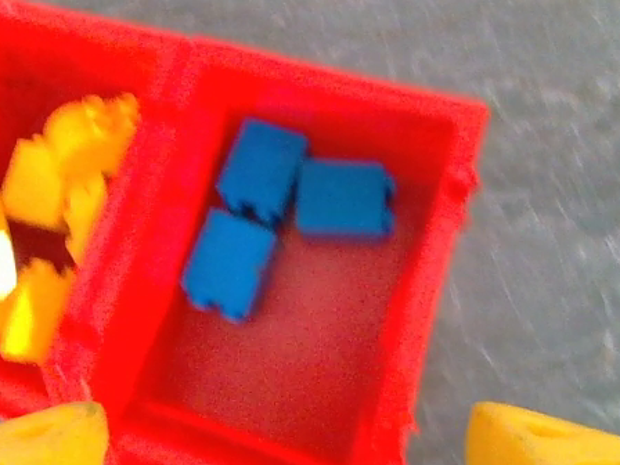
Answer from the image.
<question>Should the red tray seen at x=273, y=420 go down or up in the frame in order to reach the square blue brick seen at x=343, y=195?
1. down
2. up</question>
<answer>2</answer>
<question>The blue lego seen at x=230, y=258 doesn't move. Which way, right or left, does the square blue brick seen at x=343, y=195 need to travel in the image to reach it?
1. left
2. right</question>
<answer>1</answer>
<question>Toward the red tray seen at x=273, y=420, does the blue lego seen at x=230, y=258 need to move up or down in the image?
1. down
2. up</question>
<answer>1</answer>
